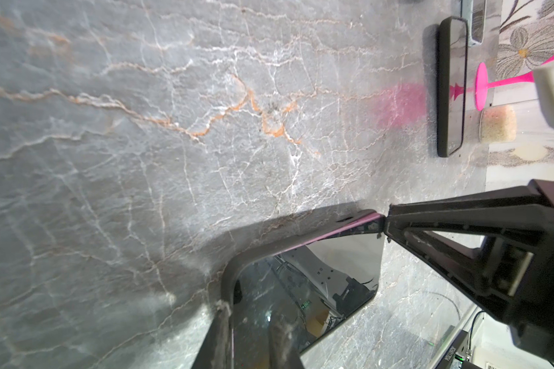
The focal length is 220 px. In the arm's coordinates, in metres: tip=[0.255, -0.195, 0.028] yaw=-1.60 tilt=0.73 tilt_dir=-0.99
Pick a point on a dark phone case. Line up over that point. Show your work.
Dark phone case: pixel (445, 26)
Going straight down, the gripper lands at: (228, 304)
Error right in the image ≈ 0.277 m
Error up in the image ≈ 0.213 m
Image right, in the arm's axes = (cos(yaw), sin(yaw)) = (cos(-1.60), sin(-1.60)) = (-0.029, -1.000)
Image up, in the arm's axes = (-sin(yaw), cos(yaw)) = (1.000, -0.029)
Move = error right × image right + error up × image up = 0.277 × (-0.029, -1.000) + 0.213 × (1.000, -0.029) = (0.205, -0.283) m
New position = tip + move = (0.255, -0.195) + (0.205, -0.283) = (0.460, -0.478) m
Distance to move = √(0.205² + (-0.283)²) = 0.349 m
Lined up before the move (within 0.02 m)? 0.349 ≥ 0.02, so no
